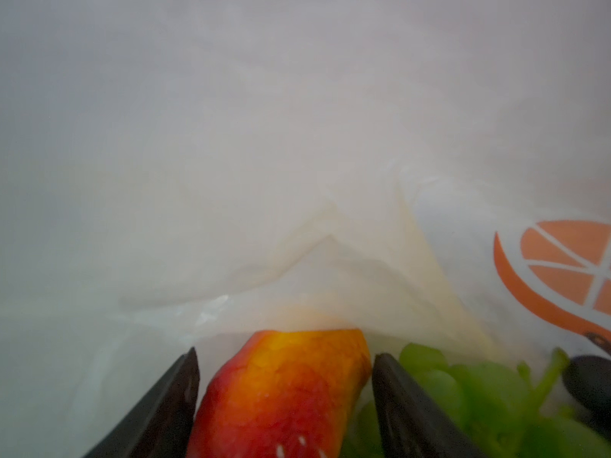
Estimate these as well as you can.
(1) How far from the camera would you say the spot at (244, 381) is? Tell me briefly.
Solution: 0.076 metres, roughly.
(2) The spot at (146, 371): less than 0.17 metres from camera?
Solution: yes
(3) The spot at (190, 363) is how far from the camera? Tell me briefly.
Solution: Maybe 0.087 metres.
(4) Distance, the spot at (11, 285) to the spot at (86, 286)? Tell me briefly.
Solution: 0.041 metres or so.
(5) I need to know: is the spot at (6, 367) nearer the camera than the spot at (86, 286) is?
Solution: yes
